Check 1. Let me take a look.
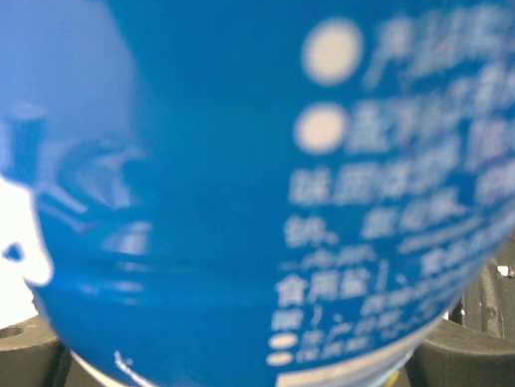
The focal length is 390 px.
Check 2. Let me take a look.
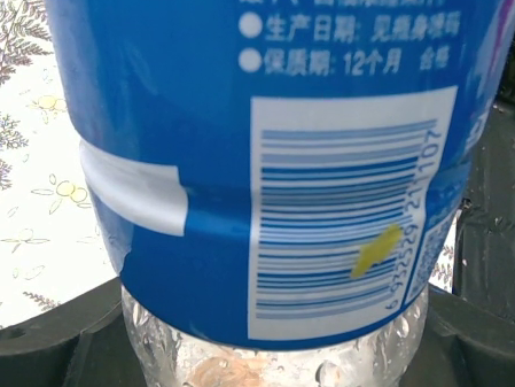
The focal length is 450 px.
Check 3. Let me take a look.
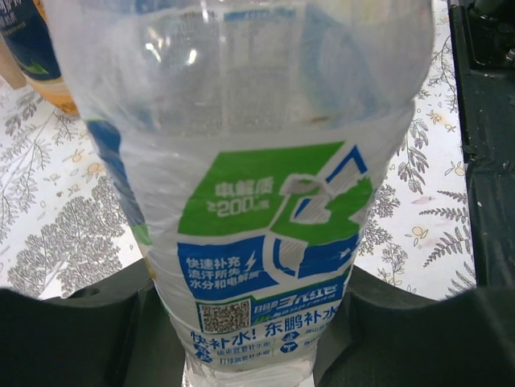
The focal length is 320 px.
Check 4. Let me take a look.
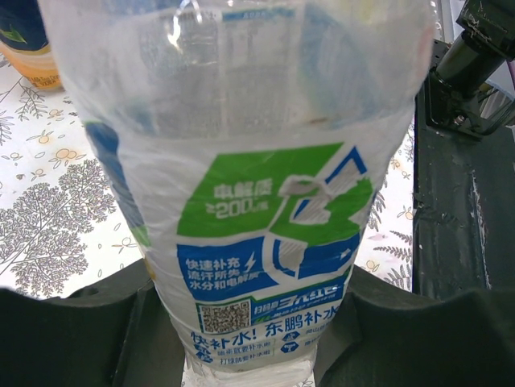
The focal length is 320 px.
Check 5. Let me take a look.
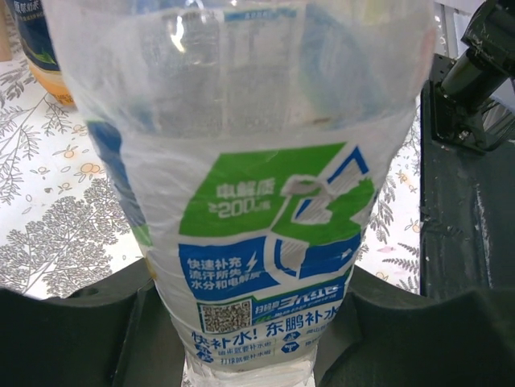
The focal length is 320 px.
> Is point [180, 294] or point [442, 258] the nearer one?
Of point [180, 294] and point [442, 258], the shallower in depth is point [180, 294].
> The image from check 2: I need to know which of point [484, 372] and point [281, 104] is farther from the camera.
When point [484, 372] and point [281, 104] are compared by camera distance, the farther is point [484, 372].
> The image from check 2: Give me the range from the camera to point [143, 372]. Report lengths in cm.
The depth of point [143, 372] is 9.0 centimeters.
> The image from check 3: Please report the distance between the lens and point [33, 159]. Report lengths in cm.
The scene depth at point [33, 159] is 30.7 centimeters.
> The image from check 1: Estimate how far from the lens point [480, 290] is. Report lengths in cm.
Relative to the camera, point [480, 290] sits at a depth of 20.2 centimeters.
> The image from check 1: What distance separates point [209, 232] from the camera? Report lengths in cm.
Point [209, 232] has a depth from the camera of 4.8 centimeters.
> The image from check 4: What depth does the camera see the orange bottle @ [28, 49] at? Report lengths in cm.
From the look of it, the orange bottle @ [28, 49] is 26.4 centimeters from the camera.
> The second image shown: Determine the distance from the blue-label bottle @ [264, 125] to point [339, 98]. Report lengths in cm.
Measured point to point, the blue-label bottle @ [264, 125] and point [339, 98] are 0.7 centimeters apart.
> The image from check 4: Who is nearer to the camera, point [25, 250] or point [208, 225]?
In the comparison between point [25, 250] and point [208, 225], the closer to the camera is point [208, 225].
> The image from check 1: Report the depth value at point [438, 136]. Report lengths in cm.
Looking through the camera, point [438, 136] is about 4.7 centimeters away.
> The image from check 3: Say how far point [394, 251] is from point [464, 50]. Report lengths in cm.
A straight line from point [394, 251] to point [464, 50] would be 27.0 centimeters long.
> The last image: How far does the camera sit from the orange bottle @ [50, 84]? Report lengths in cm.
Looking through the camera, the orange bottle @ [50, 84] is about 29.2 centimeters away.
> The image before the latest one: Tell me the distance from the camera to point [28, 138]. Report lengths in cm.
Point [28, 138] lies at roughly 27.8 centimeters from the camera.
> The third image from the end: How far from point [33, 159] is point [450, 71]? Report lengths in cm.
distance from point [450, 71] to point [33, 159] is roughly 43.8 centimeters
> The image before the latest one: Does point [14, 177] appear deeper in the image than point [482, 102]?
No.
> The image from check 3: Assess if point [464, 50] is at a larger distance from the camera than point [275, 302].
Yes.
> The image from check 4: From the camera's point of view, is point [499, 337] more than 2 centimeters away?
Yes.
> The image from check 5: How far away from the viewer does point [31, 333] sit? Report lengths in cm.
The scene depth at point [31, 333] is 4.1 centimeters.
